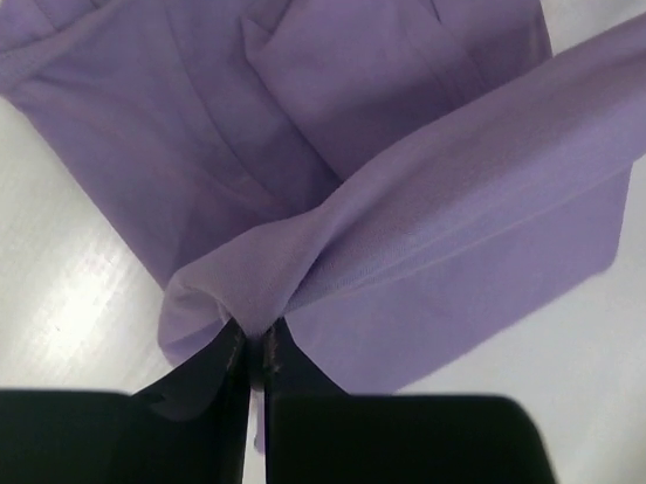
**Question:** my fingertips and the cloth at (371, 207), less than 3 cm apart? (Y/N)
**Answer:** N

